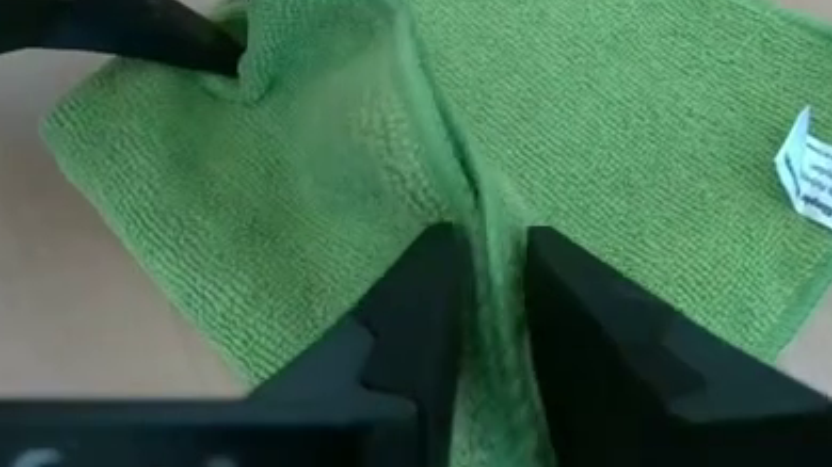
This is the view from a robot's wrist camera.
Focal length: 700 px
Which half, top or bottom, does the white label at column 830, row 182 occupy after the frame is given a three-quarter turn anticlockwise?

bottom

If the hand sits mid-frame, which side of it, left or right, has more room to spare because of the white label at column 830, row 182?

left

